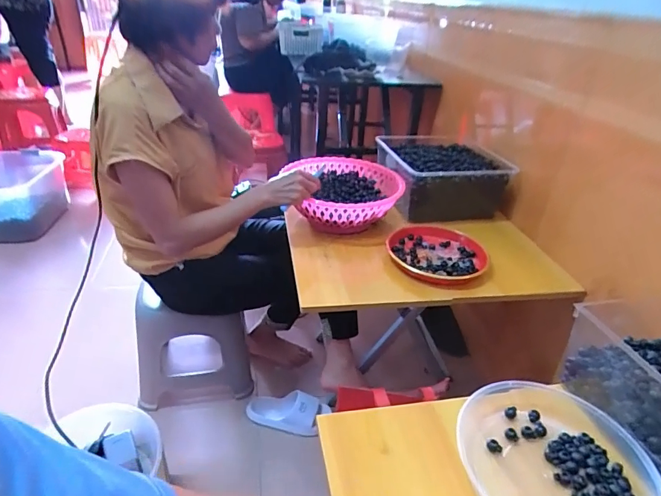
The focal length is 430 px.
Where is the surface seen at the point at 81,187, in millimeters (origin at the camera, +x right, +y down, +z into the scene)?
(-1369, -330, 2377)

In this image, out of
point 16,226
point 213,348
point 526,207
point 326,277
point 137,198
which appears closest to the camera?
point 137,198

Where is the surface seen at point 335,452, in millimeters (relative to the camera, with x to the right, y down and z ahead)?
(6, 272, 577)

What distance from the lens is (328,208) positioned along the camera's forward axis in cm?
94.8

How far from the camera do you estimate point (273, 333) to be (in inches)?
52.17

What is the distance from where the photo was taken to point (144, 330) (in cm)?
113.0

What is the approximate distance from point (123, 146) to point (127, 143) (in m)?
0.012

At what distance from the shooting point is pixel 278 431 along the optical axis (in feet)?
3.772

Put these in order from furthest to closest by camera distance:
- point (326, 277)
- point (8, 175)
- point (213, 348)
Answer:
1. point (8, 175)
2. point (213, 348)
3. point (326, 277)

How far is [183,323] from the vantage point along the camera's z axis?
3.604ft

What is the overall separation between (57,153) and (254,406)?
1.733 m

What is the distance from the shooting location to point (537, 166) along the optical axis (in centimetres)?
108.0

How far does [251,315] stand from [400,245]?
1.788 feet

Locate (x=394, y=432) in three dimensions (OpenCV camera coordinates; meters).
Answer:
(0.086, 0.246, 0.576)

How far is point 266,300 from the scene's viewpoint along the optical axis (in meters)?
1.087

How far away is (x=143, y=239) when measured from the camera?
924mm

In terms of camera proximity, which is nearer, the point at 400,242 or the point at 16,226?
the point at 400,242

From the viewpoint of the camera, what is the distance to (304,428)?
1132 millimetres

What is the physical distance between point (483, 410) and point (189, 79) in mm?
817

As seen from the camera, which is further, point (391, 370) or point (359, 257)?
point (391, 370)

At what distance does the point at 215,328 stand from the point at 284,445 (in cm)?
36.5

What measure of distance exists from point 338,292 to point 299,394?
361mm

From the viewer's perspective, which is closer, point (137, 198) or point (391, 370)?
point (137, 198)
